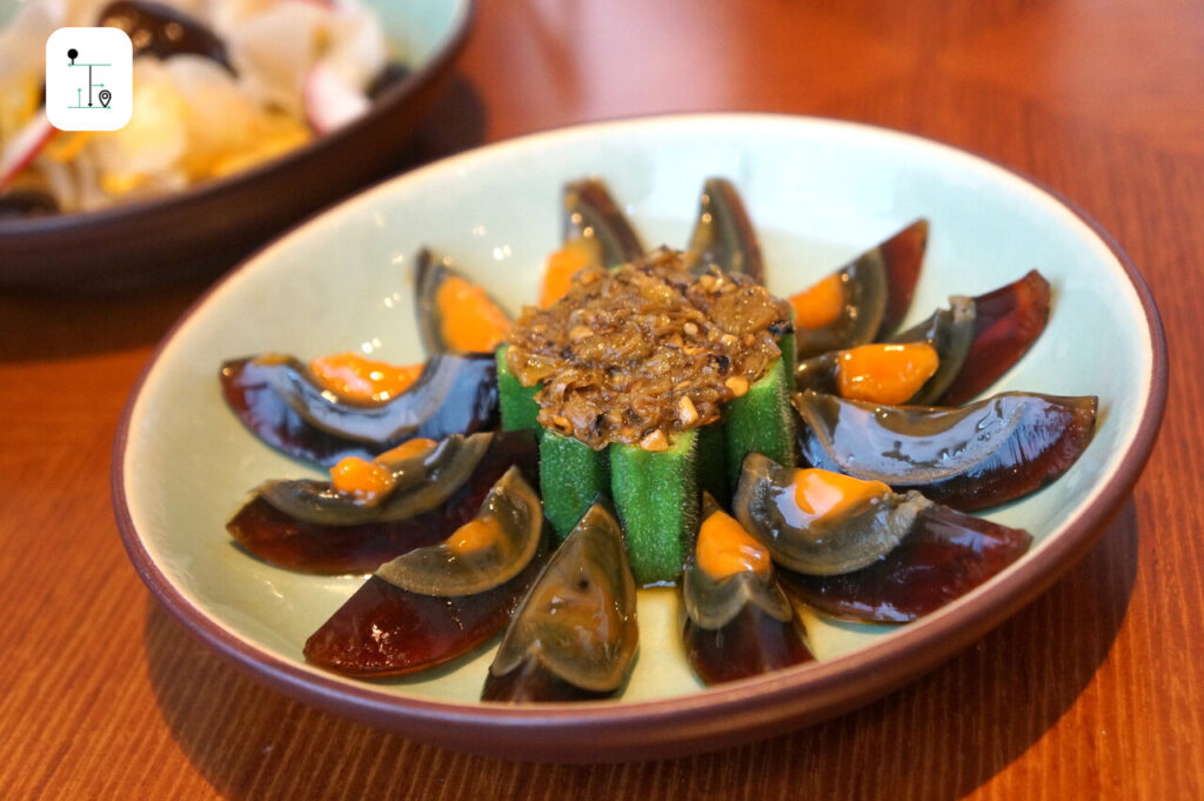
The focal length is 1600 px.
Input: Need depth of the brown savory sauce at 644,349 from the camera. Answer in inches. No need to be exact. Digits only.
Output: 13
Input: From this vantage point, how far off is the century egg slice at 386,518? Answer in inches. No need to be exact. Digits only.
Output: 13
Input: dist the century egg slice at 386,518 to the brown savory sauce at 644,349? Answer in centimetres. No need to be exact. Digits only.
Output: 7
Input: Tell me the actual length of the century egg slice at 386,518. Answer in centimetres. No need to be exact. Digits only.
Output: 6
